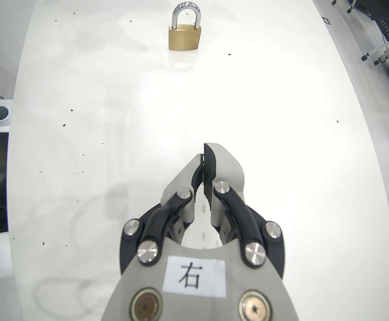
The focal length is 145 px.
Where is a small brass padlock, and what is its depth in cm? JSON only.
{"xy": [185, 34], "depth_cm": 19.9}
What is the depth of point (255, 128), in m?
0.215
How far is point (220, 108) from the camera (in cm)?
21.1
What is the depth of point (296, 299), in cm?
17.3
